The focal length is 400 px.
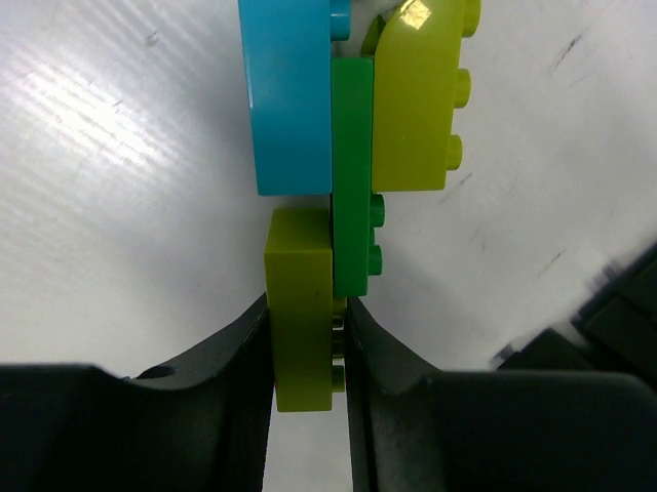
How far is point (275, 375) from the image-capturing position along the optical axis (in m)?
0.130

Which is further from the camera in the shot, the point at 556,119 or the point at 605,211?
the point at 605,211

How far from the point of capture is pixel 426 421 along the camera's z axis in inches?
1.56

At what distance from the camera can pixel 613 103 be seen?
146mm

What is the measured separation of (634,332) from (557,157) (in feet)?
0.270

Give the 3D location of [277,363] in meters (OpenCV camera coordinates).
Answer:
(-0.016, 0.036, 0.127)

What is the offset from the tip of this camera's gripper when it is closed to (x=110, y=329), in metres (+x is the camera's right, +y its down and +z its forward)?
(-0.076, 0.013, 0.001)

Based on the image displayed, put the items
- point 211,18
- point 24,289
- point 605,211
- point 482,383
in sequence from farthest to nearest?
1. point 605,211
2. point 24,289
3. point 211,18
4. point 482,383

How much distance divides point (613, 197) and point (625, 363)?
0.233 feet

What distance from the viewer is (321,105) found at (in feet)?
0.304

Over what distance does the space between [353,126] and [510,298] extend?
0.125m

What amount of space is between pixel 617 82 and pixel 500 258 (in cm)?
7.6

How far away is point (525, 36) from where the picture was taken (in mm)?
129

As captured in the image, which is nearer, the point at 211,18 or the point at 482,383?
the point at 482,383

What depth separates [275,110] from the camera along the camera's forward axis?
92 mm

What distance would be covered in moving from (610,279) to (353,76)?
6.64 inches

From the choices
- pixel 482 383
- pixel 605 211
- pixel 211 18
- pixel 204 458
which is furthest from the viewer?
pixel 605 211

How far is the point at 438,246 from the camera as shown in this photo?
161 millimetres

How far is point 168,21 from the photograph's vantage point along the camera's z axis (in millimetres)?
110

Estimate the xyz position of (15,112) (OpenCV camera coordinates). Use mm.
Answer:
(-89, -39, 113)

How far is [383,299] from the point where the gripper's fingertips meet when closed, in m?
0.035

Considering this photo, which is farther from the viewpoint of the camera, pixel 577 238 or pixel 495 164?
pixel 577 238

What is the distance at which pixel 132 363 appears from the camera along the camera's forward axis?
0.523 feet

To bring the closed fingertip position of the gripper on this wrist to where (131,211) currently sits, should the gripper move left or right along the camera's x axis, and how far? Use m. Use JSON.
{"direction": "left", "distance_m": 0.059}

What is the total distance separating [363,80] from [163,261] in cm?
9.4

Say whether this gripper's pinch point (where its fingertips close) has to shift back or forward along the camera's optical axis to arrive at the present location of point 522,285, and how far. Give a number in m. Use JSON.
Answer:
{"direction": "forward", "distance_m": 0.030}

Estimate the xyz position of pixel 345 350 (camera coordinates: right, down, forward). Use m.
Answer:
(0.006, 0.032, 0.128)
